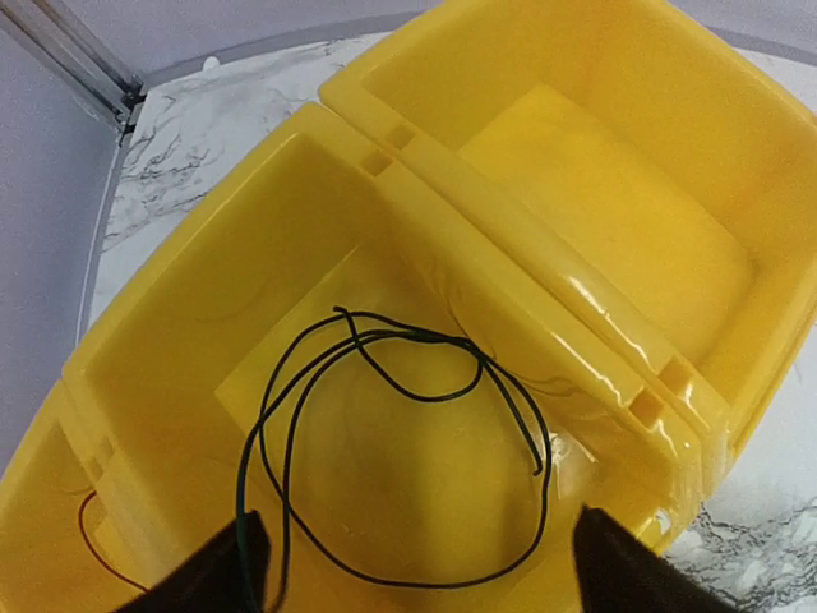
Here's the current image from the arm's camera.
to get to the yellow three-compartment bin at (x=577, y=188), which way does the gripper go and how far on each axis
Give it in cm.
7.0 cm to the right; 6.5 cm up; 12.3 cm forward.

